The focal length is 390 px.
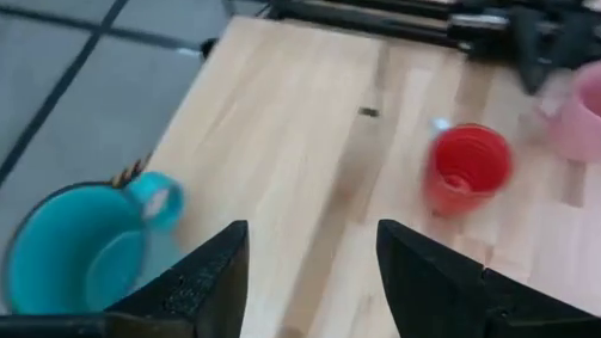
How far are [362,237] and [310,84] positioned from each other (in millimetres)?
199

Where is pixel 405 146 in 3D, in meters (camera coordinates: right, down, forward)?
(0.140, -0.030, 0.526)

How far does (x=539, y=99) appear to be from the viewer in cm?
53.1

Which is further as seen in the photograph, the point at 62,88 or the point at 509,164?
the point at 62,88

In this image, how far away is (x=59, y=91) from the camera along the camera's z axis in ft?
4.97

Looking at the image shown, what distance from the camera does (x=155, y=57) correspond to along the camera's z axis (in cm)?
153.8

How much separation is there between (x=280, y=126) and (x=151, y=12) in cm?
155.7

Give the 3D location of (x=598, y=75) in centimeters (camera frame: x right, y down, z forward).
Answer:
(32.1, -10.1, 43.3)

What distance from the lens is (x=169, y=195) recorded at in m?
0.35

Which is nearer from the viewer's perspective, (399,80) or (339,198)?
(339,198)

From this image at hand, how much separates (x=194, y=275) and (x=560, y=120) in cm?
51.8

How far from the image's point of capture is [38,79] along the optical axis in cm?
155.5

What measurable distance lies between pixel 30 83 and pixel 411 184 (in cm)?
169.3

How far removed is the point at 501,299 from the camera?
0.06 metres

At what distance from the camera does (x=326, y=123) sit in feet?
1.27

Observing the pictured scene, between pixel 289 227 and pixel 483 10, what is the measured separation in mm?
414

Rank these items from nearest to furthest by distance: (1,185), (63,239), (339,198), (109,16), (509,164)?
(63,239) < (509,164) < (339,198) < (1,185) < (109,16)

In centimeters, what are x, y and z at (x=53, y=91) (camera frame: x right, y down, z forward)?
(-101.2, -31.8, 151.7)

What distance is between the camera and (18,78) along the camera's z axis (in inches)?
61.78

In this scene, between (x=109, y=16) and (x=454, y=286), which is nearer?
(x=454, y=286)

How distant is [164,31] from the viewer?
5.240ft

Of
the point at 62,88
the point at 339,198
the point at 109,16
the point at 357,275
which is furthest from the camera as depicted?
the point at 109,16

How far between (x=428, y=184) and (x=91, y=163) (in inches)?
50.31
